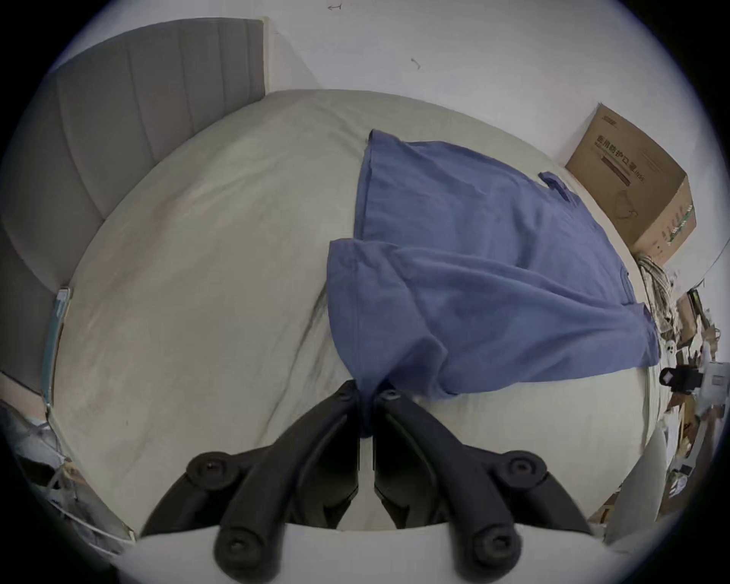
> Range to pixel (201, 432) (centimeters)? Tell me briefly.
The z-distance from the camera to pixel (201, 432) is 8.8 cm.
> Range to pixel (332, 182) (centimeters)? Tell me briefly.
The z-distance from the camera to pixel (332, 182) is 21.2 cm.
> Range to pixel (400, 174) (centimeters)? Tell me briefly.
The z-distance from the camera to pixel (400, 174) is 23.4 cm.
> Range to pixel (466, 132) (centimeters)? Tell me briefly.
The z-distance from the camera to pixel (466, 132) is 43.4 cm.
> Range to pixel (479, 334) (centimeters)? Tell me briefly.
The z-distance from the camera to pixel (479, 334) is 15.0 cm.
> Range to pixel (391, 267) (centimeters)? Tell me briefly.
The z-distance from the camera to pixel (391, 267) is 16.1 cm.
